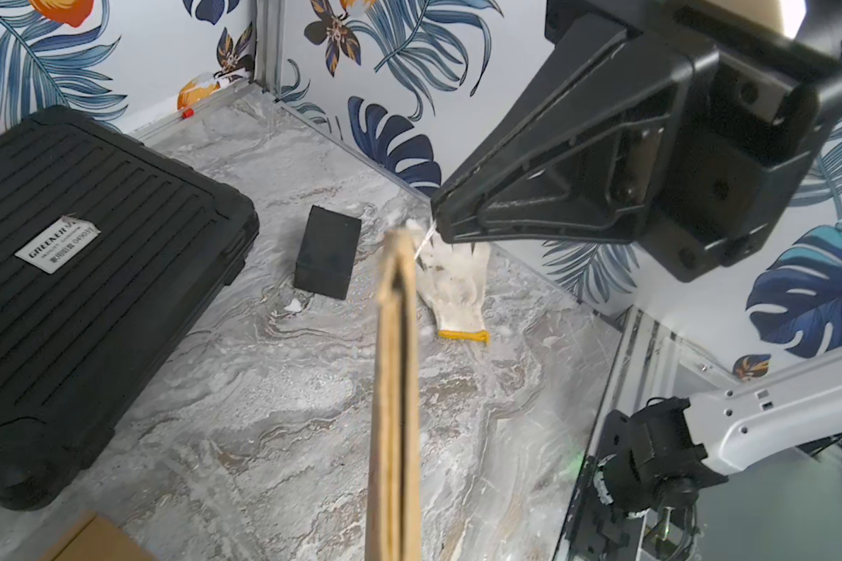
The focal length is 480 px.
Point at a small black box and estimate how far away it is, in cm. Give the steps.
Position in the image: (327, 249)
Edges: (317, 293), (338, 214)
Apparent size = √((338 − 317)² + (293 − 214)²) = 82 px
Physical size ≈ 11.1 cm
Distance from the camera = focal length × physical size ÷ apparent size = 480 × 11.1 ÷ 82 = 65.0 cm
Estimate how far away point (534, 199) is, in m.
0.175
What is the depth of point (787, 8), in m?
0.139
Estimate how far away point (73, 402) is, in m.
0.388
